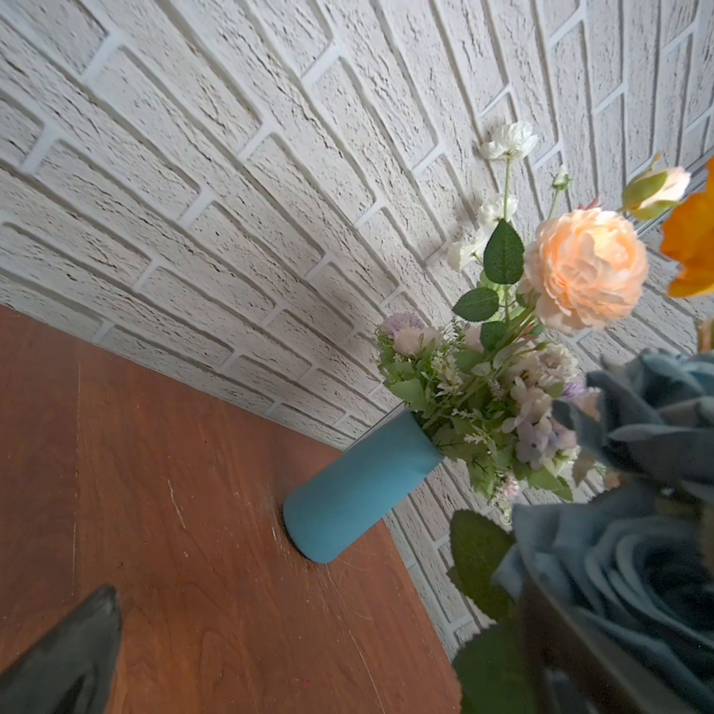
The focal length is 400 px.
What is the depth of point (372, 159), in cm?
47.7
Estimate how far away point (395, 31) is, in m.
0.393
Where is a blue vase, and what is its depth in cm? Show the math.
Location: (332, 509)
Endpoints: (292, 541), (427, 436)
Size in pixels = √((427 - 292)² + (541 - 436)²) = 171 px
Physical size ≈ 21.2 cm
Depth = focal length × physical size / size in pixels = 400 × 21.2 / 171 = 49.6 cm
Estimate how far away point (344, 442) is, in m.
0.901
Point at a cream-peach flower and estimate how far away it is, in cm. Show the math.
Location: (586, 259)
Endpoints: (572, 212), (603, 328)
Size in pixels = √((603 - 572)² + (328 - 212)²) = 120 px
Physical size ≈ 7.5 cm
Depth = focal length × physical size / size in pixels = 400 × 7.5 / 120 = 25.0 cm
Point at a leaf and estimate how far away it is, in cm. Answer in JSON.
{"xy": [475, 306], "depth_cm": 36.9}
